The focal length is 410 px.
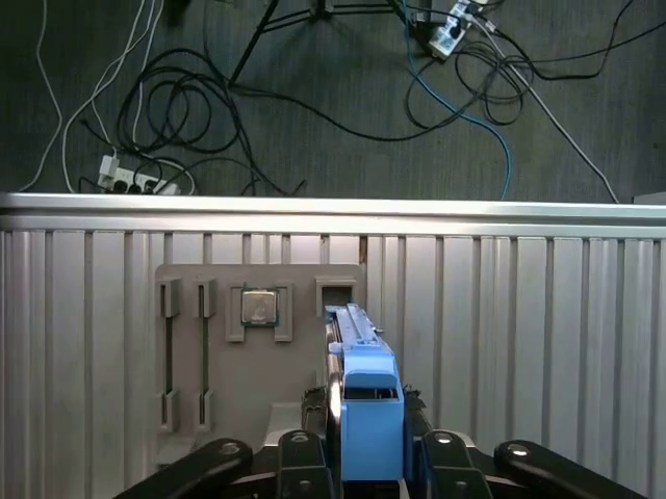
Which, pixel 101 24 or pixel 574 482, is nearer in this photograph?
pixel 574 482

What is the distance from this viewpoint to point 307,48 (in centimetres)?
123.5

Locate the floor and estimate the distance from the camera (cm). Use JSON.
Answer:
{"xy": [313, 94], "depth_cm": 123.9}

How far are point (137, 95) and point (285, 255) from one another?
1082 mm

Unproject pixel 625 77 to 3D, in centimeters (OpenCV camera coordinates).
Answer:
(92.1, -55.8, 127.9)

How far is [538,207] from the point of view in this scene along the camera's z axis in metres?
0.429

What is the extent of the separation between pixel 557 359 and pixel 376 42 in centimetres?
111.4

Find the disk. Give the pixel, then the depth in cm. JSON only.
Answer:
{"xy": [334, 393], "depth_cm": 13.8}

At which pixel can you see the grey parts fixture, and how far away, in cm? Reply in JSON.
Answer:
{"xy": [261, 355], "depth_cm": 41.2}

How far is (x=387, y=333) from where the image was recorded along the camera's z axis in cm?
42.3

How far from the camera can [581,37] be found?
1.270m

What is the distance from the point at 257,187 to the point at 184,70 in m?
0.416

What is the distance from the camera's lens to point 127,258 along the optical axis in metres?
0.414

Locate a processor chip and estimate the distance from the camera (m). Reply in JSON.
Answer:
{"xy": [258, 306], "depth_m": 0.400}

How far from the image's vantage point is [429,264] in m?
0.427

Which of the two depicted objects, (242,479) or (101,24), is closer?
(242,479)

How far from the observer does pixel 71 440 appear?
0.414 meters

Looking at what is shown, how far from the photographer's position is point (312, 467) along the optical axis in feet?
0.312

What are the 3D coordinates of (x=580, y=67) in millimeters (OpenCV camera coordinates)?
(772, -587, 1272)

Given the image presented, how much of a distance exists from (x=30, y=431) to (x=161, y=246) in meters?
0.230

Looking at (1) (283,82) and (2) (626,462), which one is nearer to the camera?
(2) (626,462)
